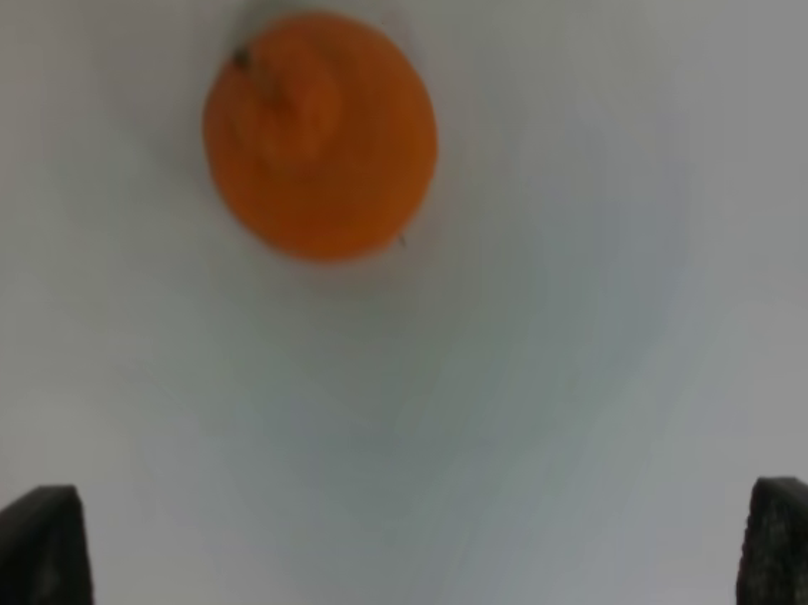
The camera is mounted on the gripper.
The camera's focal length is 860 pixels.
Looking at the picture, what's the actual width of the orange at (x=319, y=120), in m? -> I'd estimate 0.079 meters.
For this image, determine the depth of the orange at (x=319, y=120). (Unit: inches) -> It's about 10.3 inches away.
